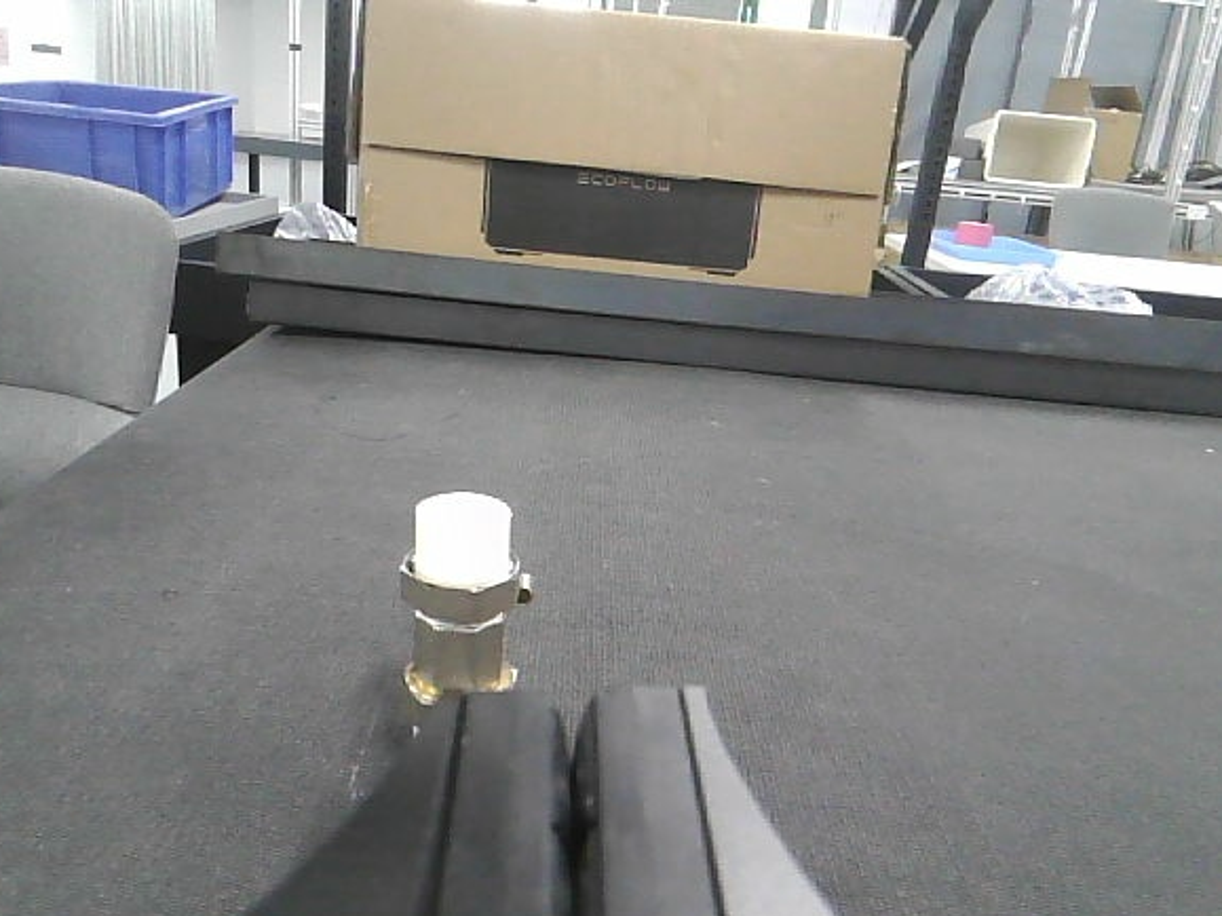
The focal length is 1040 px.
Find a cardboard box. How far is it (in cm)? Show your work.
Pixel: (629, 138)
Endpoints: (362, 119), (890, 168)
Size in the image = √((890 − 362)² + (168 − 119)²) = 530 px
Physical size ≈ 43.9 cm
Distance from the camera = focal length × physical size ÷ size in the image = 1040 × 43.9 ÷ 530 = 86.1 cm
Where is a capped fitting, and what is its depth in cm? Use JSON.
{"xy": [465, 602], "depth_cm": 34.9}
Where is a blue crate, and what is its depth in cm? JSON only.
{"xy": [93, 138], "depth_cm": 134.7}
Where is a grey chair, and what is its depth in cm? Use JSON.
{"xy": [28, 317], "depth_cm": 113.6}
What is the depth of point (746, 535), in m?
0.581
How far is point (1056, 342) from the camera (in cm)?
88.1
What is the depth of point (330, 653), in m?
0.423
